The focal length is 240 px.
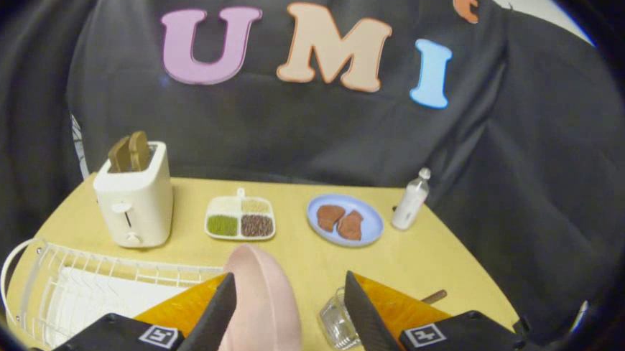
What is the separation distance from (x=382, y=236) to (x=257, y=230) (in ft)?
1.084

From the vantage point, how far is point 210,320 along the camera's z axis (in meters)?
0.080

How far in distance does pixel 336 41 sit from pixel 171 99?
1.916 ft

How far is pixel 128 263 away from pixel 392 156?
3.053 feet

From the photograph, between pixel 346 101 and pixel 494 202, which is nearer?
pixel 346 101

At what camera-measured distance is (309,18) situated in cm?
60.5

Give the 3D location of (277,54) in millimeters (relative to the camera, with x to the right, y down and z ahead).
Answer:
(-103, -444, 649)

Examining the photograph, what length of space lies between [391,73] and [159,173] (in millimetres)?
818

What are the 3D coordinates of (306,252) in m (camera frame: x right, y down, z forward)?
(-0.012, 0.188, 0.479)

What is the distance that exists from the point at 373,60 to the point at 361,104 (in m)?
0.196

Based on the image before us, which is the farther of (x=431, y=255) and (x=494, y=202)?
(x=494, y=202)

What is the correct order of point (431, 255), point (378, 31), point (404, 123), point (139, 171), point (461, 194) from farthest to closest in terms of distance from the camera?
point (461, 194), point (404, 123), point (378, 31), point (431, 255), point (139, 171)

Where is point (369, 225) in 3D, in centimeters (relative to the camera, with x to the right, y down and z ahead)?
(15.6, 15.2, 61.3)

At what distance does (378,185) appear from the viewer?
0.963 m

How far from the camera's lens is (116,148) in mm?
325

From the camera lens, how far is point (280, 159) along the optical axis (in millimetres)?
838

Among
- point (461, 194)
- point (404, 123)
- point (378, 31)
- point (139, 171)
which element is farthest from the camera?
point (461, 194)

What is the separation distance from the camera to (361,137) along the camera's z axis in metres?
0.860

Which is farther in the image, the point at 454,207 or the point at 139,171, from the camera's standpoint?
the point at 454,207

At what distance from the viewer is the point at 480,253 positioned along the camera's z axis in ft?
2.927

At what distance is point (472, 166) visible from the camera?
102.1cm

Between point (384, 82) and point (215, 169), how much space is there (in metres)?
0.716

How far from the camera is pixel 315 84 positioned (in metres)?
0.732
